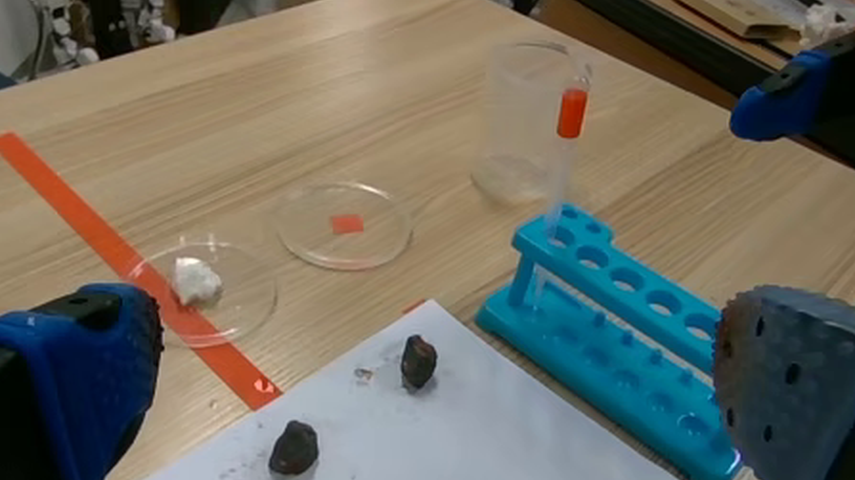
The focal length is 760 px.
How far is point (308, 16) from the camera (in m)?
0.757
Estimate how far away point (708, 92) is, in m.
0.845
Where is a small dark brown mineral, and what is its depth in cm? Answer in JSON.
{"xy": [293, 458], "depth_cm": 36.0}
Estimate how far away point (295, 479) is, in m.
0.366
